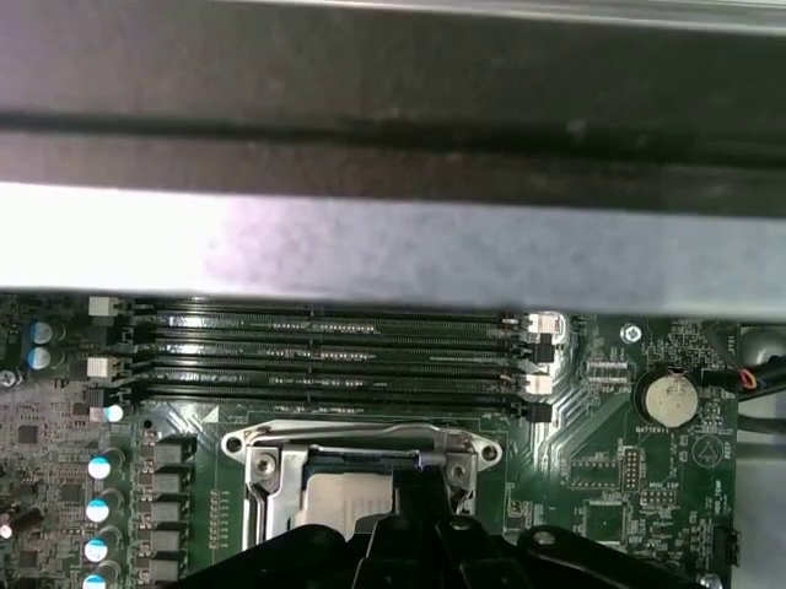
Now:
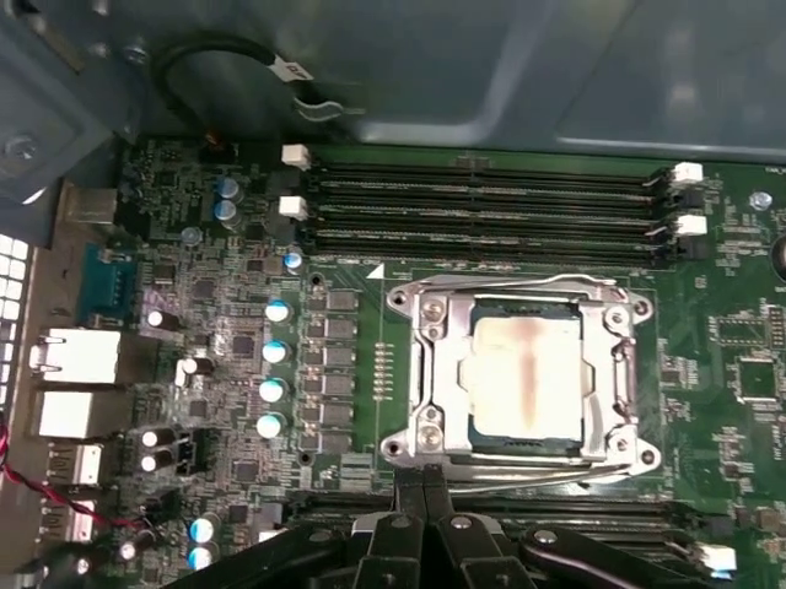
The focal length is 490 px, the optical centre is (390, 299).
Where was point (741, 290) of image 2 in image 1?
[599, 430]
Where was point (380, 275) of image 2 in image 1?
[214, 419]
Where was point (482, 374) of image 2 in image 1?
hidden
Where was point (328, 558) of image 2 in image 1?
on the gripper
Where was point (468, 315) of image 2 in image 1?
[300, 470]
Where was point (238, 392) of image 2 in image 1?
[70, 540]
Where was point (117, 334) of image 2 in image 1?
out of view
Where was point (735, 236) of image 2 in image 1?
[599, 372]
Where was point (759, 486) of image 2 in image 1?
out of view
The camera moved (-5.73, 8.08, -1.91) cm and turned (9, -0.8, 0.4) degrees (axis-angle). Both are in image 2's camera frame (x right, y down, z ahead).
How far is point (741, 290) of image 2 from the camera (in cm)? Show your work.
Same point in image 1: (599, 430)
Lens distortion: small
Corrected for the turn = (599, 430) rotated by (-9, 0.8, -0.4) degrees = (621, 516)
Disparity in y = 516 − 290 = 226 px
Pixels from centre = 516 − 299 = 217 px
Depth = (focal length × move down − pixels from centre × move ahead) / disparity = (490 × 8.08 − 217 × (-1.91)) / 226 = (3959.2 − (-414.47)) / 226 = 4373.67 / 226 = 19.4 cm
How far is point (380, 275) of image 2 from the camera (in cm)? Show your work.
Same point in image 1: (214, 419)
Lens distortion: small
Corrected for the turn = (214, 419) rotated by (-9, 0.8, -0.4) degrees = (214, 505)
Disparity in y = 505 − 275 = 230 px
Pixels from centre = 505 − 299 = 206 px
Depth = (focal length × move down − pixels from centre × move ahead) / disparity = (490 × 8.08 − 206 × (-1.91)) / 230 = (3959.2 − (-393.46)) / 230 = 4352.66 / 230 = 18.9 cm
